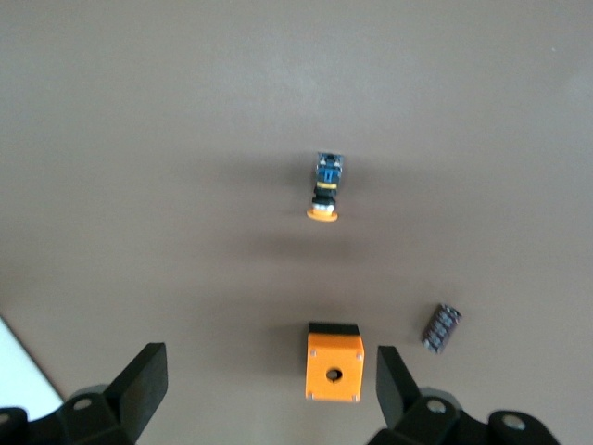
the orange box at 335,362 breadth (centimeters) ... 7.3
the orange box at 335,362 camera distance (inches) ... 18.2
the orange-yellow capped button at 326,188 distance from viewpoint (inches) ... 16.7
